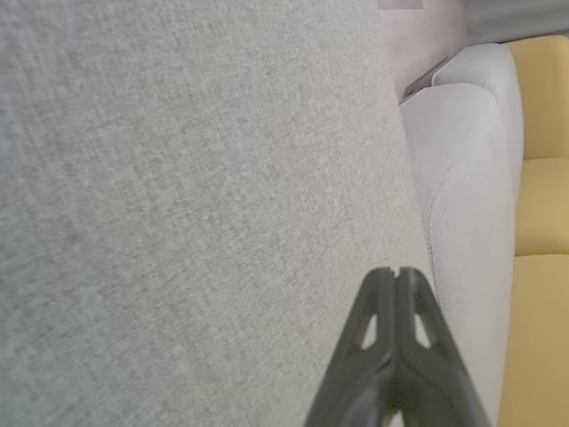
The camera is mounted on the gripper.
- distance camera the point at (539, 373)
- It's roughly 105.7 centimeters from the lens.
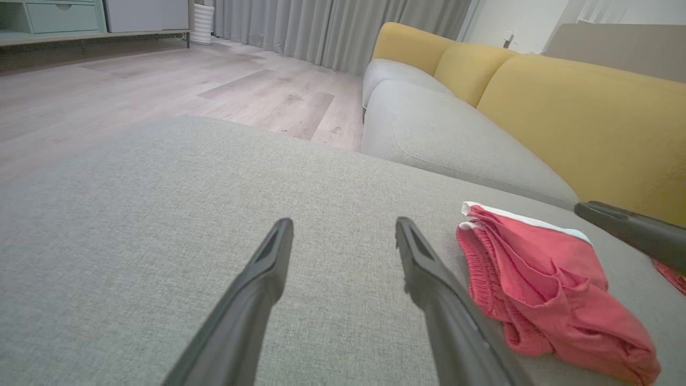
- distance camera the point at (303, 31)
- It's roughly 322.5 centimeters from the lens.
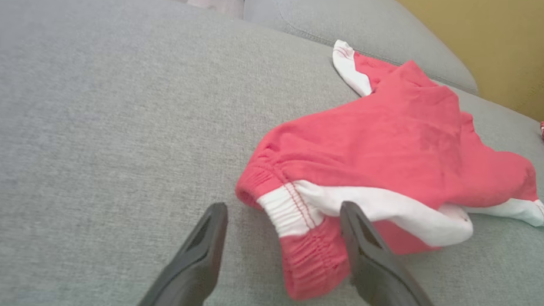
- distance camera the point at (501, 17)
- It's roughly 74.7 centimeters from the lens.
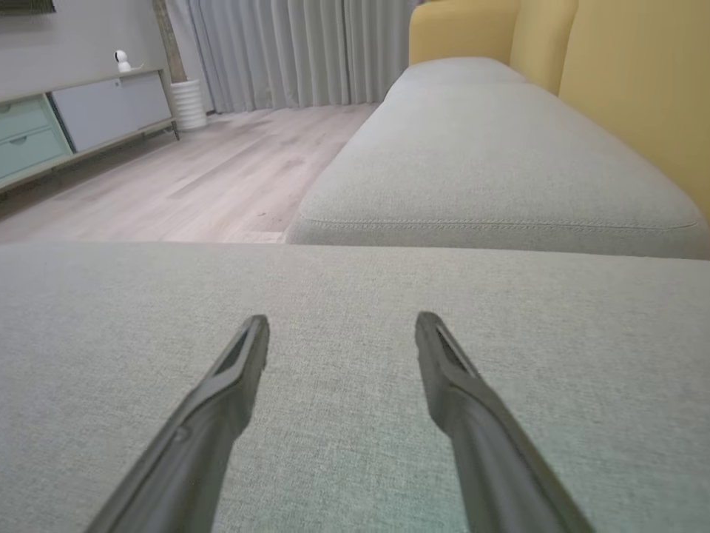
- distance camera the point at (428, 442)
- It's roughly 16.0 centimeters from the lens.
